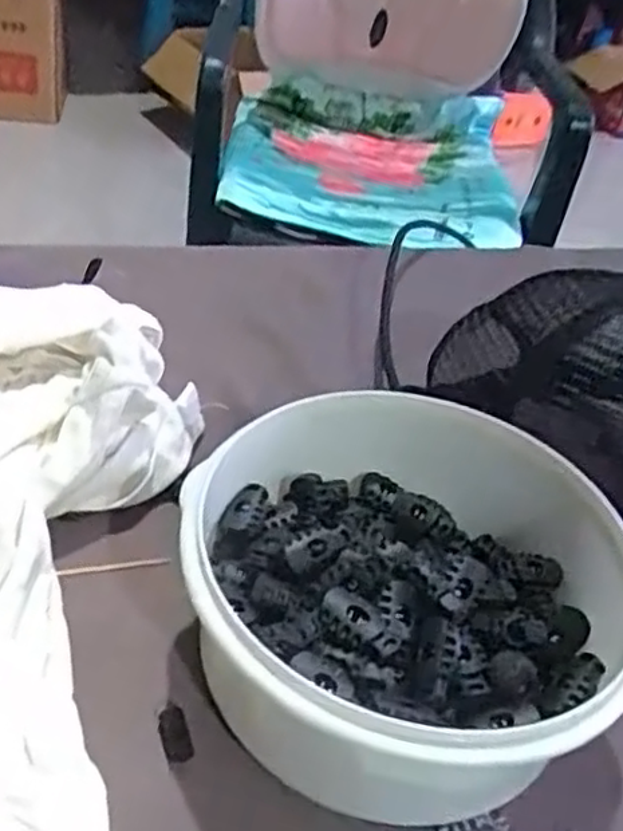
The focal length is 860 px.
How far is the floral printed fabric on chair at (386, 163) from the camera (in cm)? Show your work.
Endpoints: (218, 176), (519, 206)
Actual size ≈ 40.9 cm
Apparent size = √((519 - 218)² + (206 - 176)²) = 302 px
Distance = focal length × actual size / apparent size = 860 × 40.9 / 302 = 116.5 cm
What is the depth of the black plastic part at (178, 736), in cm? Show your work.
Endpoints: (166, 703), (183, 763)
Actual size ≈ 2.3 cm
Apparent size = √((183 - 166)² + (763 - 703)²) = 62 px
Distance = focal length × actual size / apparent size = 860 × 2.3 / 62 = 31.9 cm
